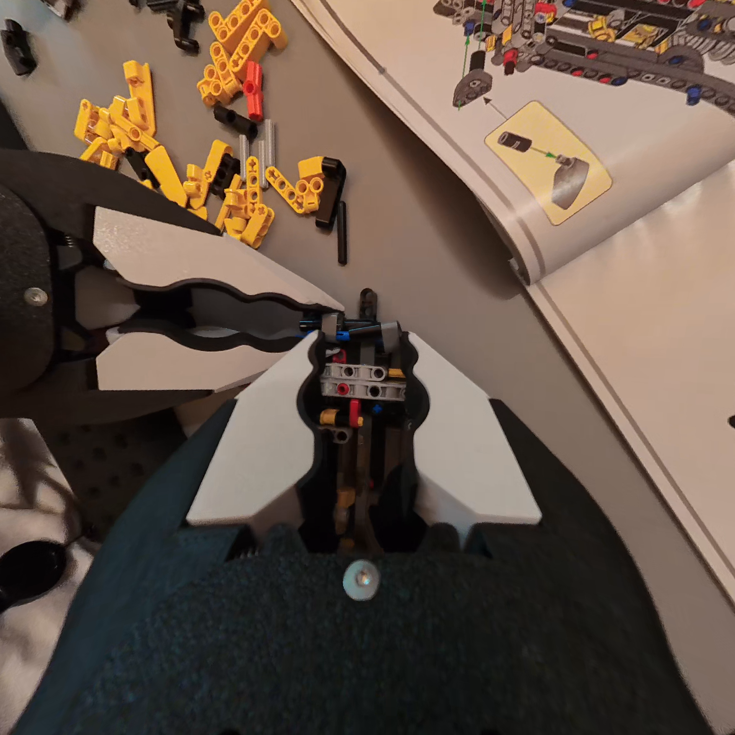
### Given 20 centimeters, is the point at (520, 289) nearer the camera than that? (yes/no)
Yes.

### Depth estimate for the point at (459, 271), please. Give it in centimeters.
15.6 centimeters.

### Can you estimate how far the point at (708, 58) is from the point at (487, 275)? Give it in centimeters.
9.7 centimeters.

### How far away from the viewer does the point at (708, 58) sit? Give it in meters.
0.107 meters.

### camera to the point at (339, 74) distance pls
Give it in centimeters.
15.7 centimeters.

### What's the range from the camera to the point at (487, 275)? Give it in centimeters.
15.4 centimeters.

